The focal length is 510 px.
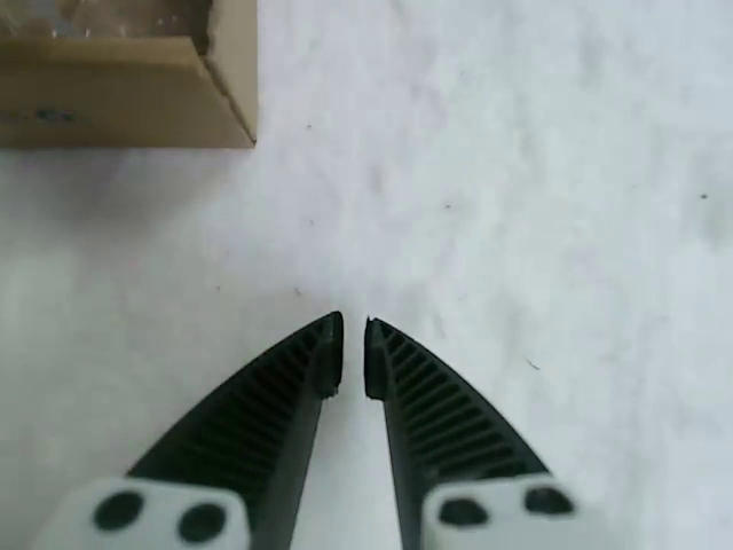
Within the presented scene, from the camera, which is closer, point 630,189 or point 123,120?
point 123,120

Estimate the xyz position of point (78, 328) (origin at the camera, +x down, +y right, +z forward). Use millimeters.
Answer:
(14, -81, 141)

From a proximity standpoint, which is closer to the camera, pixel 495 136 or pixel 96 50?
pixel 96 50

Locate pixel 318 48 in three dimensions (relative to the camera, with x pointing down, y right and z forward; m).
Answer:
(-0.065, -0.017, 0.149)

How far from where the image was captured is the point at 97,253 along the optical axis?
0.467 ft

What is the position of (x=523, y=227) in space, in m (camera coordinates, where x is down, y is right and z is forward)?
(-0.014, 0.042, 0.150)

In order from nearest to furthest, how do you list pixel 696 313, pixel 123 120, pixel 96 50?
pixel 96 50, pixel 123 120, pixel 696 313

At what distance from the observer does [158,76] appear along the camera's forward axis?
98 mm

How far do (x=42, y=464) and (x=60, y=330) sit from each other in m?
0.036

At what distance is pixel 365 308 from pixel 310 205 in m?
0.033

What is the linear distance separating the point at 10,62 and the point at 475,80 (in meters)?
0.113

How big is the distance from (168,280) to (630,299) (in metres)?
0.131

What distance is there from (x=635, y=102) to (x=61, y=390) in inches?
7.14

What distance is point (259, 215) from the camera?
0.146m

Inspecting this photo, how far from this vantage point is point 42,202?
0.468 feet

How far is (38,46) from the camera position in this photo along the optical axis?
9.0 cm

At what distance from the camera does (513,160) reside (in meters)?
0.151

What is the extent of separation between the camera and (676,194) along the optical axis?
6.00 inches

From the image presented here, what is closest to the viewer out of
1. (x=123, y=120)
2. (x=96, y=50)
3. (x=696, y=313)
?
(x=96, y=50)

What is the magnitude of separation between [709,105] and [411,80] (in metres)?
0.089

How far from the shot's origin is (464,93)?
151mm

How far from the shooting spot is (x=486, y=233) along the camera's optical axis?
14.9cm
